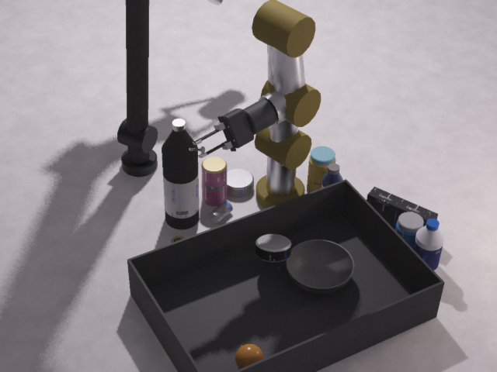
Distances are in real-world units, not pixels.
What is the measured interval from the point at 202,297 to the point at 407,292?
1.605ft

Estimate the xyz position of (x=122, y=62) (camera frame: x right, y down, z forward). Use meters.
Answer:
(-0.397, -0.390, 2.948)

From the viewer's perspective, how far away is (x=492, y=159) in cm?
262.5

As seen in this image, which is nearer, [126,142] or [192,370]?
[192,370]

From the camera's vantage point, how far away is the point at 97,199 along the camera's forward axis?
2.468 metres

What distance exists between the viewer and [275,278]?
2.264 metres

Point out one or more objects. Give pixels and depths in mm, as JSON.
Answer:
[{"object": "bottle", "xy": [429, 243], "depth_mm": 2215}, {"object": "can", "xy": [213, 180], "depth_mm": 2391}]

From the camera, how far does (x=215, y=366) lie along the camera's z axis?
2064 millimetres

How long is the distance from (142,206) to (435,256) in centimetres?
76.2

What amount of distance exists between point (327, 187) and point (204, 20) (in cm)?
103.9

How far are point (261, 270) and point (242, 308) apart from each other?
0.421 feet

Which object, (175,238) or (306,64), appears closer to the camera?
(175,238)

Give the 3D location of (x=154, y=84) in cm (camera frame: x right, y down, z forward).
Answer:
(-28.6, -30.9, 286.1)

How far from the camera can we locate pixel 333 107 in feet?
9.163

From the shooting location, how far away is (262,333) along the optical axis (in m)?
2.136

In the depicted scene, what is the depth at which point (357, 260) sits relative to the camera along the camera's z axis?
2.316 m

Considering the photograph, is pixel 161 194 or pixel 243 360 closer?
pixel 243 360

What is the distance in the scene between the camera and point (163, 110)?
2.765 meters
